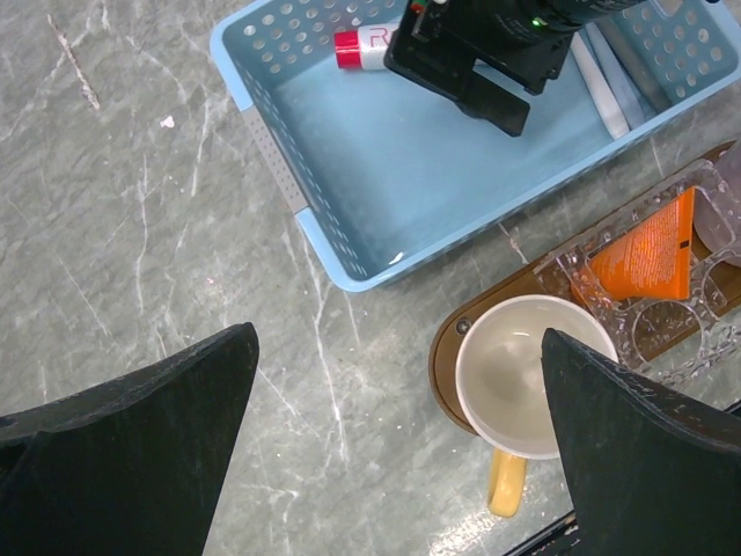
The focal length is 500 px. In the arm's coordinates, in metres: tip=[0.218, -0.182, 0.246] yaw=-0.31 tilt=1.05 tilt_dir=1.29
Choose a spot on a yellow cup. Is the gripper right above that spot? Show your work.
Yellow cup: pixel (499, 359)
Going straight down, the gripper lands at: (426, 355)
Error right in the image ≈ 0.052 m
Error up in the image ≈ -0.003 m
Image right, in the arm's axes = (cos(yaw), sin(yaw)) = (cos(-0.31), sin(-0.31)) = (0.952, -0.305)
Image up, in the arm's axes = (-sin(yaw), cos(yaw)) = (0.305, 0.952)
Move = error right × image right + error up × image up = 0.052 × (0.952, -0.305) + (-0.003) × (0.305, 0.952) = (0.049, -0.019) m
Target = tip + move = (0.218, -0.182) + (0.049, -0.019) = (0.267, -0.201) m
Length of the move = √(0.049² + (-0.019)²) = 0.053 m
Lined up (within 0.02 m)? 0.053 ≥ 0.02, so no
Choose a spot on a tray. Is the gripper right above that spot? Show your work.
Tray: pixel (396, 185)
Going straight down, the gripper lands at: (426, 355)
Error right in the image ≈ -0.024 m
Error up in the image ≈ 0.132 m
Image right, in the arm's axes = (cos(yaw), sin(yaw)) = (cos(-0.31), sin(-0.31)) = (0.952, -0.305)
Image up, in the arm's axes = (-sin(yaw), cos(yaw)) = (0.305, 0.952)
Move = error right × image right + error up × image up = -0.024 × (0.952, -0.305) + 0.132 × (0.305, 0.952) = (0.017, 0.133) m
Target = tip + move = (0.218, -0.182) + (0.017, 0.133) = (0.235, -0.049) m
Length of the move = √(0.017² + 0.133²) = 0.134 m
Lined up (within 0.02 m)? 0.134 ≥ 0.02, so no
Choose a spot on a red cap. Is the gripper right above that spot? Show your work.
Red cap: pixel (345, 39)
Going straight down, the gripper lands at: (426, 355)
Error right in the image ≈ -0.062 m
Error up in the image ≈ 0.239 m
Image right, in the arm's axes = (cos(yaw), sin(yaw)) = (cos(-0.31), sin(-0.31)) = (0.952, -0.305)
Image up, in the arm's axes = (-sin(yaw), cos(yaw)) = (0.305, 0.952)
Move = error right × image right + error up × image up = -0.062 × (0.952, -0.305) + 0.239 × (0.305, 0.952) = (0.014, 0.246) m
Target = tip + move = (0.218, -0.182) + (0.014, 0.246) = (0.232, 0.064) m
Length of the move = √(0.014² + 0.246²) = 0.246 m
Lined up (within 0.02 m)? 0.246 ≥ 0.02, so no
